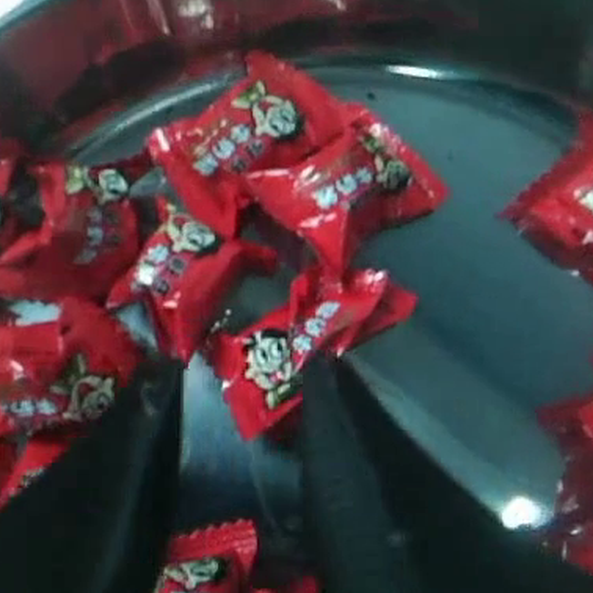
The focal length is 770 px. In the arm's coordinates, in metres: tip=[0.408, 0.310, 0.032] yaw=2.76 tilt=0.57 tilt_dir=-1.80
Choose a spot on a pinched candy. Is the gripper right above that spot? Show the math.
Pinched candy: at (209, 562)
Spot straight below the gripper: (258, 403)
Offset right in the picture ≈ -0.009 m
Offset up in the picture ≈ -0.027 m
Picture right, in the arm's axes = (cos(yaw), sin(yaw)) = (cos(2.76), sin(2.76)) = (-0.928, 0.372)
Picture up, in the arm's axes = (-sin(yaw), cos(yaw)) = (-0.372, -0.928)
Move = offset right * picture right + offset up * picture up = -0.009 * (-0.928, 0.372) + (-0.027) * (-0.372, -0.928) = (0.018, 0.022) m
Target = tip + move = (0.408, 0.310) + (0.018, 0.022) = (0.426, 0.332) m
Distance to move = sqrt(0.018^2 + 0.022^2) = 0.028 m
Lined up (within 0.02 m)? 0.028 >= 0.02, so no
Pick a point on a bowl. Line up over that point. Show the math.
Bowl: at (477, 24)
Spot straight below the gripper: (258, 403)
Offset right in the picture ≈ 0.046 m
Offset up in the picture ≈ 0.081 m
Picture right, in the arm's axes = (cos(yaw), sin(yaw)) = (cos(2.76), sin(2.76)) = (-0.928, 0.372)
Picture up, in the arm's axes = (-sin(yaw), cos(yaw)) = (-0.372, -0.928)
Move = offset right * picture right + offset up * picture up = 0.046 * (-0.928, 0.372) + 0.081 * (-0.372, -0.928) = (-0.073, -0.058) m
Target = tip + move = (0.408, 0.310) + (-0.073, -0.058) = (0.335, 0.252) m
Distance to move = sqrt((-0.073)^2 + (-0.058)^2) = 0.093 m
Lined up already (within 0.02 m)? 0.093 >= 0.02, so no
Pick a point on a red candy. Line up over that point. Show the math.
Red candy: at (278, 115)
Spot straight below the gripper: (258, 403)
Offset right in the picture ≈ 0.003 m
Offset up in the picture ≈ 0.060 m
Picture right, in the arm's axes = (cos(yaw), sin(yaw)) = (cos(2.76), sin(2.76)) = (-0.928, 0.372)
Picture up, in the arm's axes = (-sin(yaw), cos(yaw)) = (-0.372, -0.928)
Move = offset right * picture right + offset up * picture up = 0.003 * (-0.928, 0.372) + 0.060 * (-0.372, -0.928) = (-0.025, -0.055) m
Target = tip + move = (0.408, 0.310) + (-0.025, -0.055) = (0.383, 0.255) m
Distance to move = sqrt((-0.025)^2 + (-0.055)^2) = 0.060 m
Lined up already (within 0.02 m)? 0.060 >= 0.02, so no
